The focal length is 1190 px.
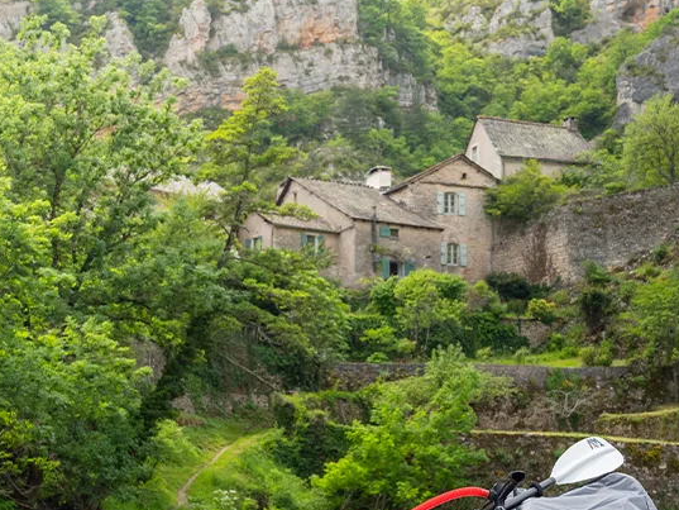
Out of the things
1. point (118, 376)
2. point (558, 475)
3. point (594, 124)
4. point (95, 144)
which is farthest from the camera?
point (594, 124)

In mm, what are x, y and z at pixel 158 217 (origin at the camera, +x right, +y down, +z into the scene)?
(-3650, -757, 24182)

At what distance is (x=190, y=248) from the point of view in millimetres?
23888

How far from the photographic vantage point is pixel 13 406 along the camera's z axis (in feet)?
62.1

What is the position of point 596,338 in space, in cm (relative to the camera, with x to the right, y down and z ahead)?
(846, 275, 3909)

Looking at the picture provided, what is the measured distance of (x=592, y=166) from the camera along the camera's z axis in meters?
53.0

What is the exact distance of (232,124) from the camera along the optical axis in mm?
32418

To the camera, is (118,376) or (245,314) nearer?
(118,376)

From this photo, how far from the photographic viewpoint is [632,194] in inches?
1714

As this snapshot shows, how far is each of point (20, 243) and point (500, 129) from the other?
36.3 m

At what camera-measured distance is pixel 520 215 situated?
47122mm

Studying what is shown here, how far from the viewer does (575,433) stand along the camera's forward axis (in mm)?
31410

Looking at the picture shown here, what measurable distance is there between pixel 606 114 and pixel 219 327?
49.3 metres

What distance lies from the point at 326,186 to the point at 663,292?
1569cm

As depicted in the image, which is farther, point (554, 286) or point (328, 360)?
point (554, 286)

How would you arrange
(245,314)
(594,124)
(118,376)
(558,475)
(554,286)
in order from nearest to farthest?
(558,475)
(118,376)
(245,314)
(554,286)
(594,124)

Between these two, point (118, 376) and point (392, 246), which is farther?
point (392, 246)

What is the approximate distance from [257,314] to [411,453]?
5.98 meters

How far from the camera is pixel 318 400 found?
30321 mm

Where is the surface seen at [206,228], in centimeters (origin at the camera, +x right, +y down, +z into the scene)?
(-322, -63, 2901)

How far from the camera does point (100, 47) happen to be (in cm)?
2546

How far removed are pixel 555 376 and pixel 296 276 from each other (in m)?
8.26

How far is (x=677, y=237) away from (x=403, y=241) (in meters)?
10.2
